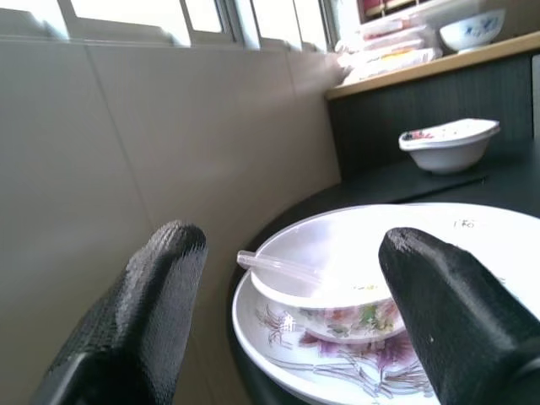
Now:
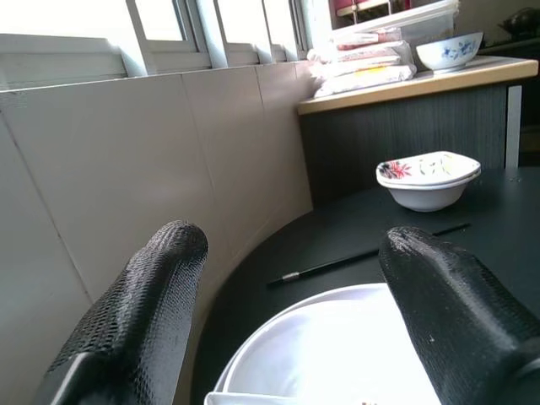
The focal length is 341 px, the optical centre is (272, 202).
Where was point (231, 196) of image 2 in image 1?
[265, 160]
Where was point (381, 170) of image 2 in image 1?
[404, 139]
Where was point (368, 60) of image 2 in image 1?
[393, 46]
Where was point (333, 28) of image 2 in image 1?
[361, 23]
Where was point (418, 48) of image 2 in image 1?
[442, 30]
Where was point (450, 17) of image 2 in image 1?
[476, 2]
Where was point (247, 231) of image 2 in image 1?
[280, 195]
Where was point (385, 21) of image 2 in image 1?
[411, 12]
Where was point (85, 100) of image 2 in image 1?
[148, 60]
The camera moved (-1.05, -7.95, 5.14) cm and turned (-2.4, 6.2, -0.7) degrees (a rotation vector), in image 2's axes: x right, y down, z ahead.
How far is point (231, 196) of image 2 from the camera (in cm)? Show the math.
In image 1: (265, 160)
Lens distortion: small
Corrected for the turn = (265, 160) rotated by (2.4, -6.2, 0.7) degrees = (228, 145)
Shift in y = 145 - 196 = -51 px
Pixels from centre = 145 - 202 = -57 px
Depth = (focal length · move down - pixels from centre · move ahead) / shift = (341 · (-7.95) - (-57) · 5.14) / (-51) = (-2710.95 - (-292.98)) / (-51) = -2417.97 / (-51) = 47.4 cm
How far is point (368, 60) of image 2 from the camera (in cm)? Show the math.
In image 1: (393, 46)
Lens distortion: small
Corrected for the turn = (393, 46) rotated by (2.4, -6.2, 0.7) degrees = (357, 35)
Shift in y = 35 - 60 = -25 px
Pixels from centre = 35 - 202 = -167 px
Depth = (focal length · move down - pixels from centre · move ahead) / shift = (341 · (-7.95) - (-167) · 5.14) / (-25) = (-2710.95 - (-858.38)) / (-25) = -1852.57 / (-25) = 74.1 cm
